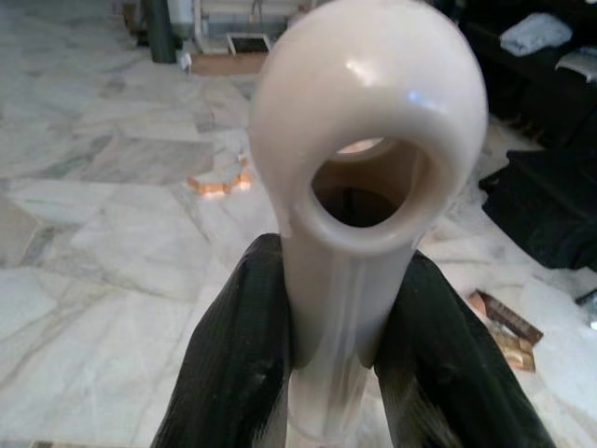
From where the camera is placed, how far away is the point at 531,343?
3.240 feet

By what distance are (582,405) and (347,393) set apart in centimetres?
113.4

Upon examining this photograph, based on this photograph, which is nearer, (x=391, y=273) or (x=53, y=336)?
(x=391, y=273)

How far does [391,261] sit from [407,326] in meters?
0.013

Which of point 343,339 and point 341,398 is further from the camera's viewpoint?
point 341,398

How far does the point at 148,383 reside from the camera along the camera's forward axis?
0.817 m

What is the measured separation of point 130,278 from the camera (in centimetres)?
98.6

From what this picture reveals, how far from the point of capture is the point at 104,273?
3.230 ft

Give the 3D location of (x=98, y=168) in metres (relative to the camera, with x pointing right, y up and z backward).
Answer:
(-0.690, 0.186, -1.268)

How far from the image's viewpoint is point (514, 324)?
1013 millimetres

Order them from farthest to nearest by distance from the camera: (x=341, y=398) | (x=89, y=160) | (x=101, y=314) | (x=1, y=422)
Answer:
(x=89, y=160) → (x=101, y=314) → (x=1, y=422) → (x=341, y=398)

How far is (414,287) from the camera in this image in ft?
0.227

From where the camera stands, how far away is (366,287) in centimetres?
6.1

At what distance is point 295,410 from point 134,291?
0.970 m

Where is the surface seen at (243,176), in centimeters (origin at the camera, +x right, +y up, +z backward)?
(-20.9, 16.5, -133.5)

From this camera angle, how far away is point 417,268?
73 mm

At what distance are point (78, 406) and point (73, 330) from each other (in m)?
0.177

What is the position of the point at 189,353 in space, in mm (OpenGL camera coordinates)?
(-19, -21, -62)

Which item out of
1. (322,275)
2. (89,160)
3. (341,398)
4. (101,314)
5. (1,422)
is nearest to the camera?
(322,275)

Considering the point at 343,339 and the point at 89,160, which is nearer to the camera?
the point at 343,339

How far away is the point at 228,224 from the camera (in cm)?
117.2

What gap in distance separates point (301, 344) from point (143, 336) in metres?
0.925

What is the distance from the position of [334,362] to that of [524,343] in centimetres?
110.9
